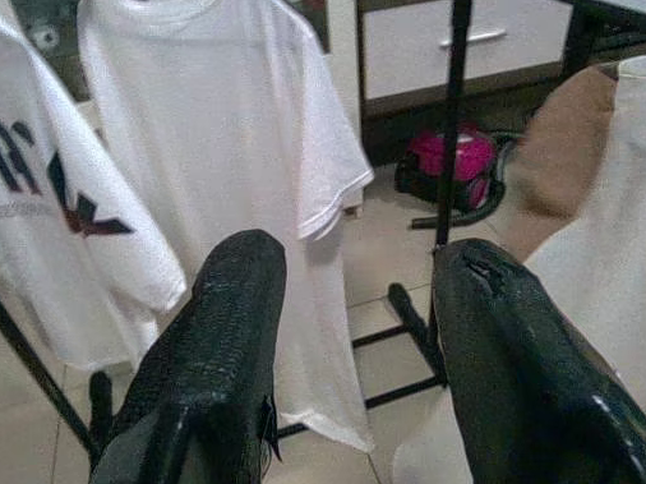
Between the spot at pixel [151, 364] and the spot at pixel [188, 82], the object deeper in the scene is the spot at pixel [188, 82].
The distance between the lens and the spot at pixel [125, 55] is 23.4 inches.
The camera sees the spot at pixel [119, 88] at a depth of 25.0 inches.
